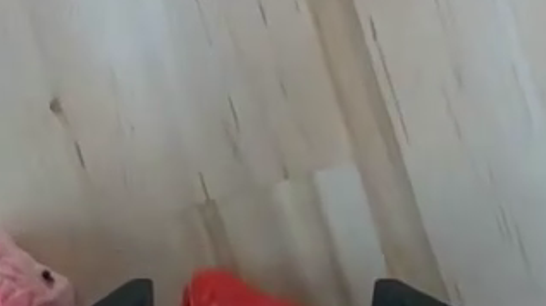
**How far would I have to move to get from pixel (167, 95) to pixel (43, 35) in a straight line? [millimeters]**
From pixel (167, 95) to pixel (43, 35) it is 28 millimeters.

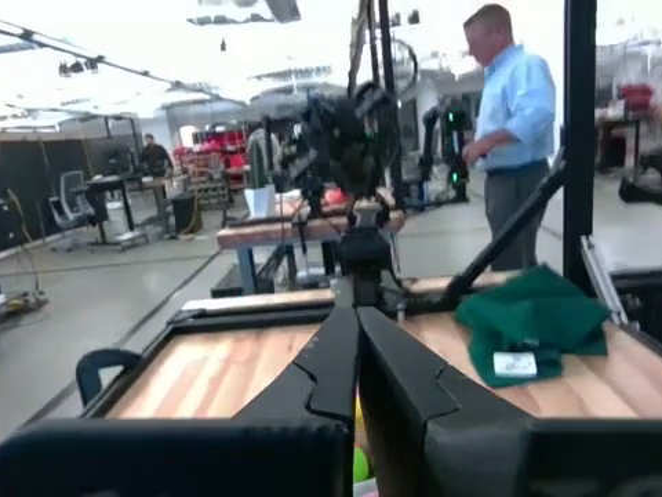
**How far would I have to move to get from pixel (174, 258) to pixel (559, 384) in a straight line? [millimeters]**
From pixel (174, 258) to pixel (559, 384) it is 4849 millimeters.

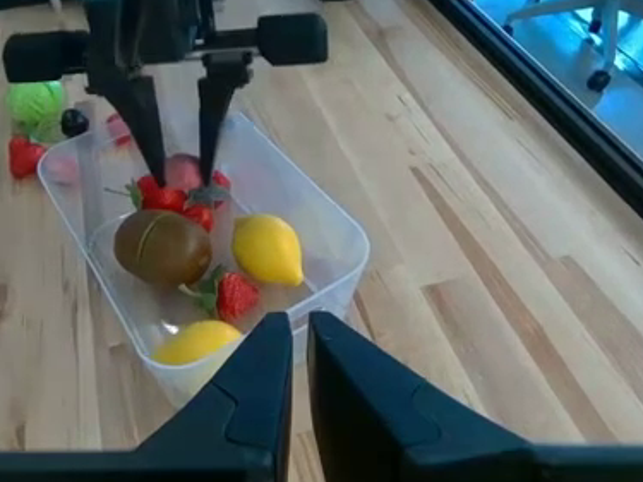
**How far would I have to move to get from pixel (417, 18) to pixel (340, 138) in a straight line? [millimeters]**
From pixel (417, 18) to pixel (340, 138) it is 225 millimeters.

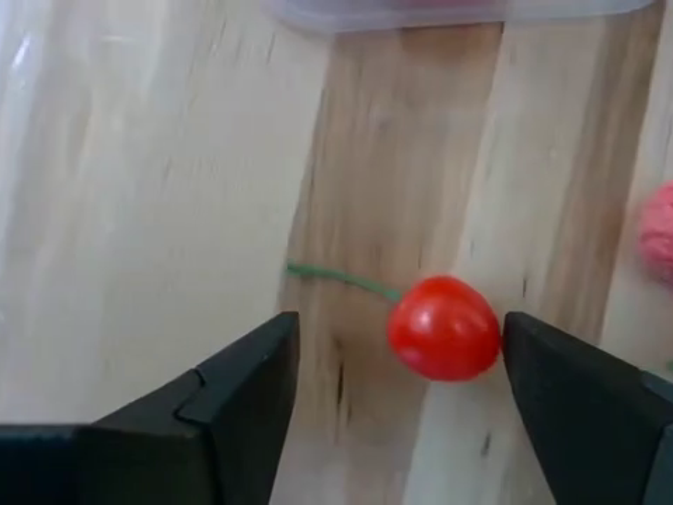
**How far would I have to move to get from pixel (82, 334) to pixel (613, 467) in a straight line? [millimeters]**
From pixel (82, 334) to pixel (613, 467) it is 118 millimeters.

